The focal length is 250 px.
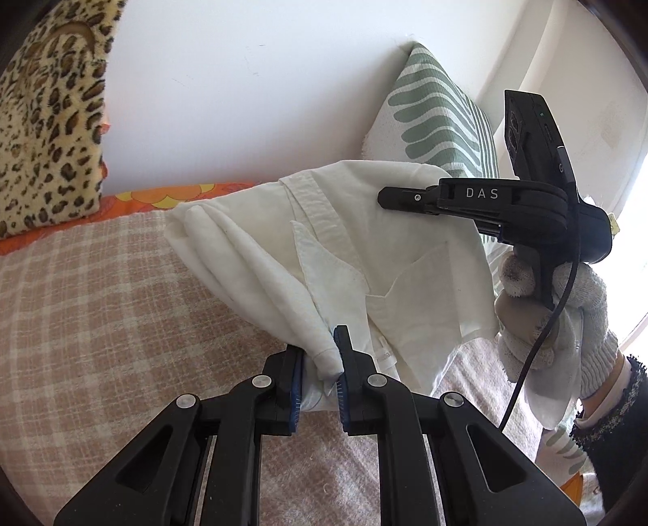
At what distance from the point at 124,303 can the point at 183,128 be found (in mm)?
330

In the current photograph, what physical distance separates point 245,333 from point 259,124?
433 mm

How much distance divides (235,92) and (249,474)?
0.511m

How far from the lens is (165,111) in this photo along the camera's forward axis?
294 millimetres

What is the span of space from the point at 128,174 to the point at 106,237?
179 mm

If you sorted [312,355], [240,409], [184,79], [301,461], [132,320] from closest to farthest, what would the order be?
1. [240,409]
2. [312,355]
3. [301,461]
4. [132,320]
5. [184,79]

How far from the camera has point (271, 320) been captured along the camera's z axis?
0.340ft

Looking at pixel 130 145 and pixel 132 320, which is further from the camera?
pixel 130 145

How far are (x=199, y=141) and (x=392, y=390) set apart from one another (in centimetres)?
47.1

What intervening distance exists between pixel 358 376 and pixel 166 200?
326mm

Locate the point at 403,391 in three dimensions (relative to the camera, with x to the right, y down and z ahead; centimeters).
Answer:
(2.6, 3.8, 6.7)

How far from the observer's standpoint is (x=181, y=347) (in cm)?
15.7

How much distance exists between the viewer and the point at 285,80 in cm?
40.5

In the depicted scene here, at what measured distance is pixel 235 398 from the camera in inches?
2.55

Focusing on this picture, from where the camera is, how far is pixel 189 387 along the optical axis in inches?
5.40

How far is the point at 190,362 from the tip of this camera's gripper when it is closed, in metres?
0.098

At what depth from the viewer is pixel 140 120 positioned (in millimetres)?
271

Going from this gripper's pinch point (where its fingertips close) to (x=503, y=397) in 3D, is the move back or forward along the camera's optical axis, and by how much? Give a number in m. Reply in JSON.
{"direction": "forward", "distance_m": 0.061}

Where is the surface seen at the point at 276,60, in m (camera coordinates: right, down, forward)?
(-0.082, -0.409, 0.363)

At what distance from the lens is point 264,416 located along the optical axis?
6.3cm

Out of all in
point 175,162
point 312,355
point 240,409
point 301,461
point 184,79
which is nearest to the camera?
point 240,409

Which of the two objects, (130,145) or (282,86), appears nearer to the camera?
(130,145)

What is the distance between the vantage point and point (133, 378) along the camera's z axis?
0.123 metres

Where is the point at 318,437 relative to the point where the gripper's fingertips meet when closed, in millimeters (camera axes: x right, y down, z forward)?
(1, 84, 15)

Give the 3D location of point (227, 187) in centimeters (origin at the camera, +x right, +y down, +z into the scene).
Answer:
(-13.7, -12.1, 34.9)

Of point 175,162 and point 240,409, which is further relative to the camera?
point 175,162

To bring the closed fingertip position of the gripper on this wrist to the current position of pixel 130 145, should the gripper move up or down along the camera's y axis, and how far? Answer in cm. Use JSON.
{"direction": "up", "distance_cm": 23.1}
